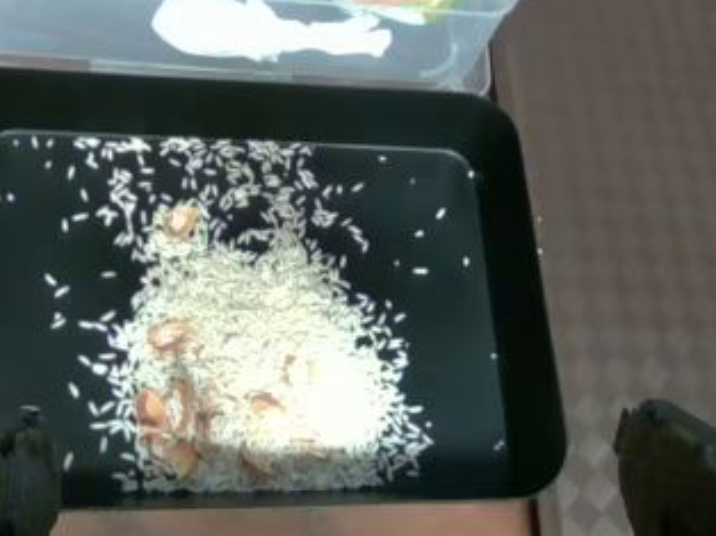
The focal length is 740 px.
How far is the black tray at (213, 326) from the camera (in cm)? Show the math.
True span: about 19.1 cm
Opposite edges: (204, 505), (226, 84)
Span in the image = sqrt((226 - 204)^2 + (505 - 84)^2) = 422 px
Depth = focal length * true span / span in the image = 740 * 19.1 / 422 = 33.5 cm
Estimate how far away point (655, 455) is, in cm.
8.1
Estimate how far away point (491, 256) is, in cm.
36.8
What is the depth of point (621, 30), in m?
0.455
